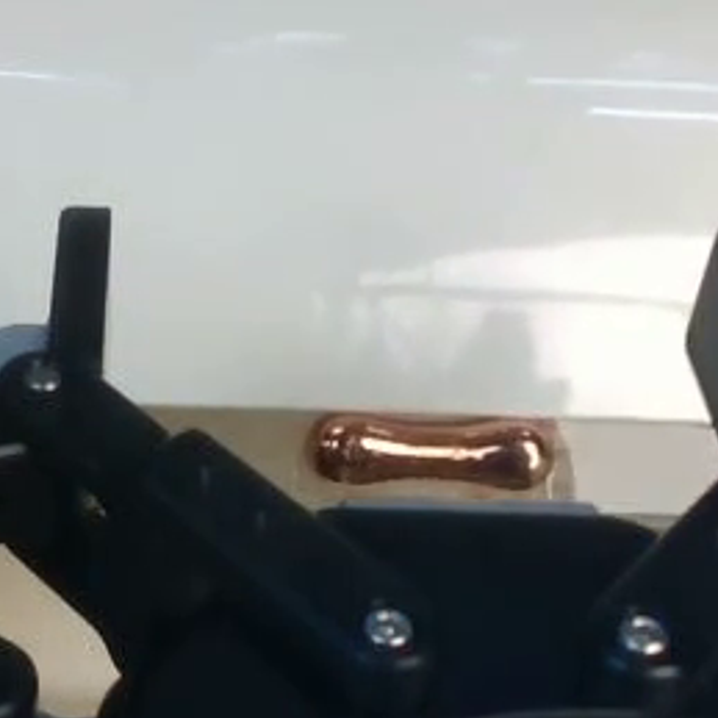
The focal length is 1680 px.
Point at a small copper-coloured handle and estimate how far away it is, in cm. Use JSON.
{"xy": [356, 447], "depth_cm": 30.6}
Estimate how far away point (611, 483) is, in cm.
31.4
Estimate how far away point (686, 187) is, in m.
0.328
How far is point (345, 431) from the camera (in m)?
0.306
